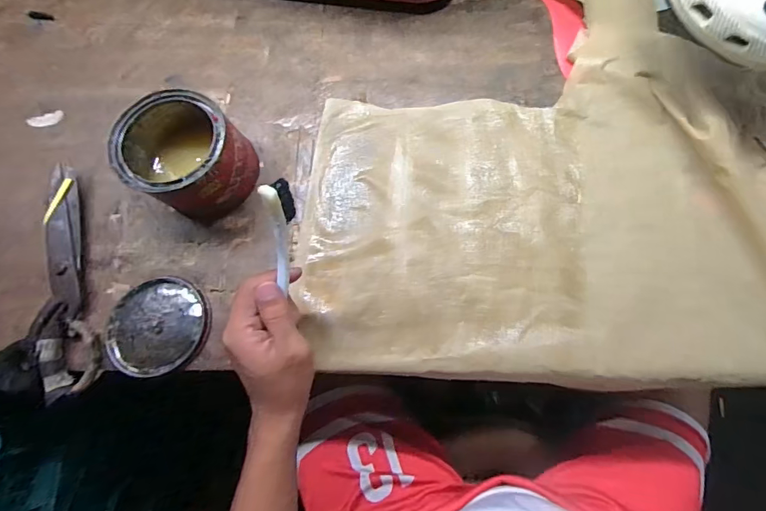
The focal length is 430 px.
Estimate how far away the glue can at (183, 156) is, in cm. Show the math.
Edge pixels: (118, 118), (255, 189)
Actual size ~ 15.9 cm
Size in the image = sqrt((255 - 118)**2 + (189 - 118)**2) = 154 px
Depth = focal length * actual size / size in the image = 430 * 15.9 / 154 = 44.4 cm
